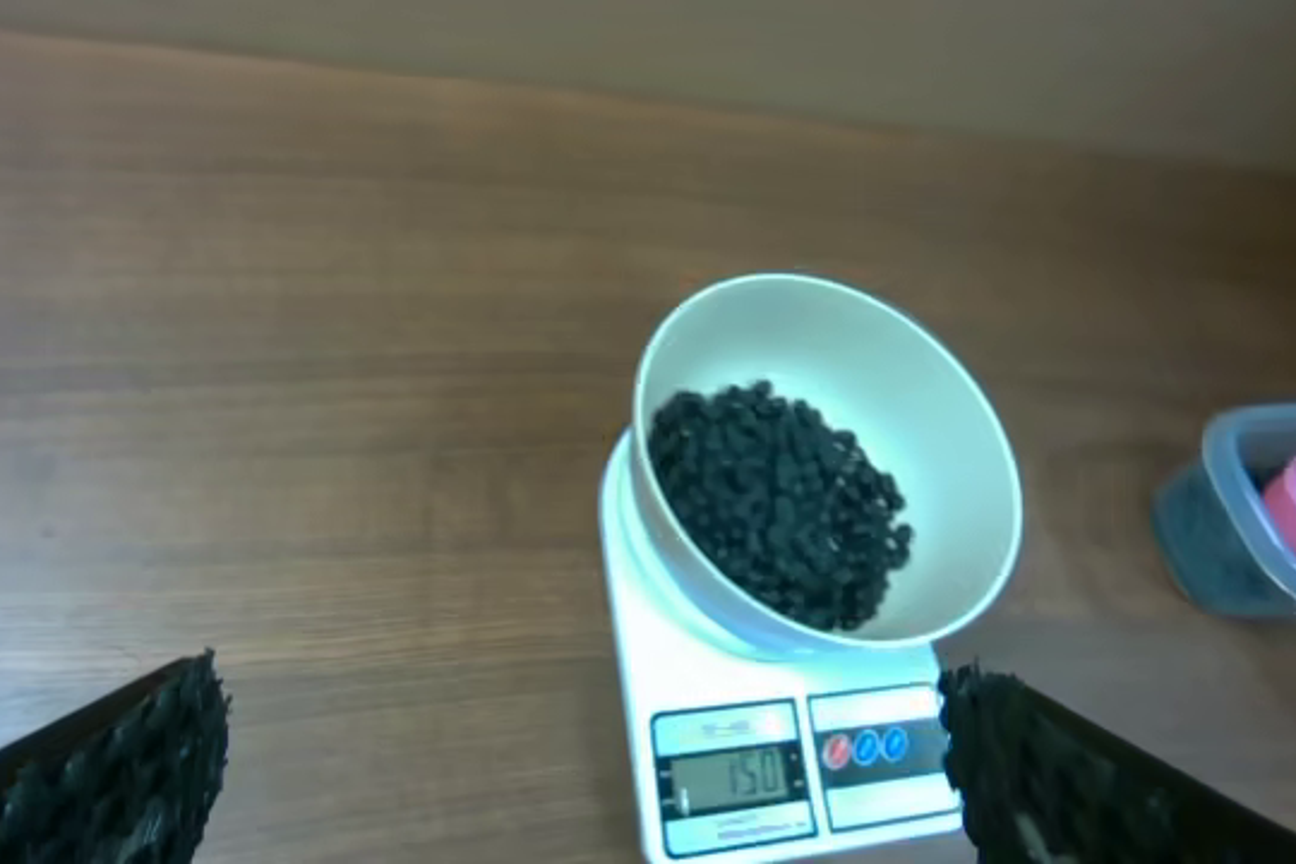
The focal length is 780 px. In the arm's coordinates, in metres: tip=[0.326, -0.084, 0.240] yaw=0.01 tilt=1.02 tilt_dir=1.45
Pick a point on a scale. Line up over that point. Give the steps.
Scale: pixel (769, 774)
Where the gripper would land: (468, 842)
Error right in the image ≈ 0.121 m
Error up in the image ≈ 0.027 m
Image right, in the arm's axes = (cos(yaw), sin(yaw)) = (cos(0.01), sin(0.01)) = (1.000, 0.010)
Image up, in the arm's axes = (-sin(yaw), cos(yaw)) = (-0.010, 1.000)
Move = error right * image right + error up * image up = 0.121 * (1.000, 0.010) + 0.027 * (-0.010, 1.000) = (0.121, 0.028) m
Target = tip + move = (0.326, -0.084) + (0.121, 0.028) = (0.447, -0.056) m
Distance to move = sqrt(0.121^2 + 0.028^2) = 0.124 m
Lined up before moving (within 0.02 m)? 0.124 >= 0.02, so no
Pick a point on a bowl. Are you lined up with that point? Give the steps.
Bowl: pixel (963, 445)
Where the gripper would land: (468, 842)
Error right in the image ≈ 0.201 m
Error up in the image ≈ 0.158 m
Image right, in the arm's axes = (cos(yaw), sin(yaw)) = (cos(0.01), sin(0.01)) = (1.000, 0.010)
Image up, in the arm's axes = (-sin(yaw), cos(yaw)) = (-0.010, 1.000)
Move = error right * image right + error up * image up = 0.201 * (1.000, 0.010) + 0.158 * (-0.010, 1.000) = (0.199, 0.160) m
Target = tip + move = (0.326, -0.084) + (0.199, 0.160) = (0.525, 0.076) m
Distance to move = sqrt(0.199^2 + 0.160^2) = 0.255 m
Lined up (within 0.02 m)? 0.255 >= 0.02, so no
